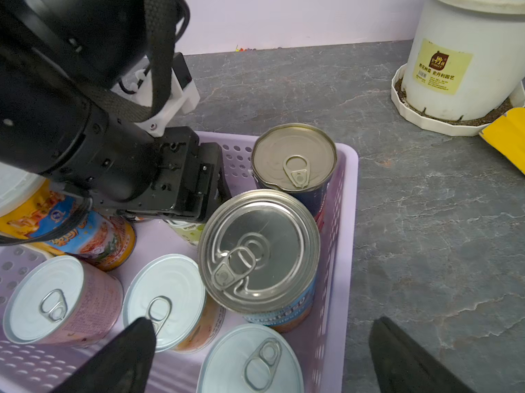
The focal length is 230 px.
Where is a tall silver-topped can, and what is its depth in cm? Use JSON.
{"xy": [259, 249], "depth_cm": 16.1}
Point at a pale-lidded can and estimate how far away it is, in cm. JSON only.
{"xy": [249, 372], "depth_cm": 16.6}
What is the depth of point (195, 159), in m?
0.18
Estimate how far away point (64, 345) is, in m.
0.23
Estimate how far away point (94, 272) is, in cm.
24.8
